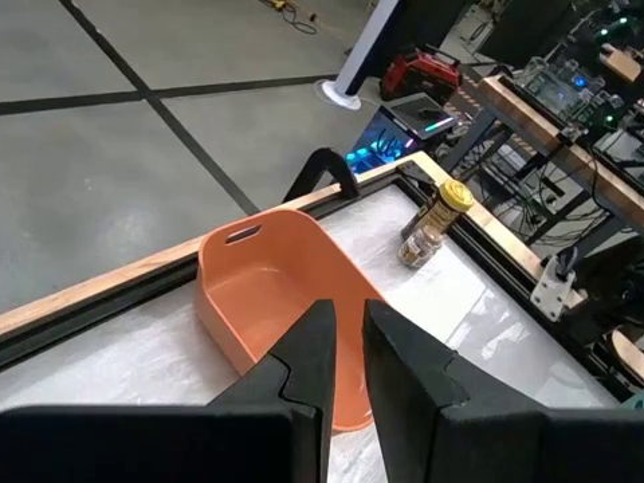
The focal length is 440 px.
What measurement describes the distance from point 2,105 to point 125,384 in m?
1.721

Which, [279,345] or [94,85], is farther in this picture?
[94,85]

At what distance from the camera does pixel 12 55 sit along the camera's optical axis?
1.775 meters

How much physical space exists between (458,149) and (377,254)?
4.049 ft

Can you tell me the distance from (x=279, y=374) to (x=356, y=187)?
0.575 metres

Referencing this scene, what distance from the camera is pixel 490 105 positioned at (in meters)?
1.607

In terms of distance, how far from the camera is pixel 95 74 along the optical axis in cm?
193.3

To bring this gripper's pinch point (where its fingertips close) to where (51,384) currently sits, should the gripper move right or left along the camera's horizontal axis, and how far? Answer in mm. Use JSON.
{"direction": "left", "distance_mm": 211}

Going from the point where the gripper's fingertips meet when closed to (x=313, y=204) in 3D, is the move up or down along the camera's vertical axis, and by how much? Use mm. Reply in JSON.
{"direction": "up", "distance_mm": 70}

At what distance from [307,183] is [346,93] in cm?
238.8

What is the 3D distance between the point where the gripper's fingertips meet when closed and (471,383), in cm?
4.7

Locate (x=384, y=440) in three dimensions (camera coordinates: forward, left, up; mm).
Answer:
(83, -12, -38)

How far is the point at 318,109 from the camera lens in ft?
8.689

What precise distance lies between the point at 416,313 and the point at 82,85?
1.893 m

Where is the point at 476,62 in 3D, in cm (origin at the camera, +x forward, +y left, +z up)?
(375.9, -133.0, 153.9)

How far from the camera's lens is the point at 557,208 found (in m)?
2.627

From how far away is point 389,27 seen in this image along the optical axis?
2660 millimetres

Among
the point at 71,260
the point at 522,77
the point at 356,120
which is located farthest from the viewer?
the point at 356,120

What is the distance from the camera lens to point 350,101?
2898 mm

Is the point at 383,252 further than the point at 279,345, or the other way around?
the point at 383,252

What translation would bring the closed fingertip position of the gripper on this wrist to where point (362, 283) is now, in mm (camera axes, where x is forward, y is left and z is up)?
(324, -33, -22)

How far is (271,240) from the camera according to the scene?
45.8 cm

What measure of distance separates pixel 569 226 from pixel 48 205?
260.1cm

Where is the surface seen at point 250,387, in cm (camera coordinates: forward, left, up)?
(6.3, 1.0, -2.1)

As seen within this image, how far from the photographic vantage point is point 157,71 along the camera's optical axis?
7.101ft

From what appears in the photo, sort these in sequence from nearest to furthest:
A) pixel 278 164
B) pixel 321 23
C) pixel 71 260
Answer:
pixel 71 260 < pixel 278 164 < pixel 321 23

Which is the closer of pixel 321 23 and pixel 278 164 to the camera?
pixel 278 164
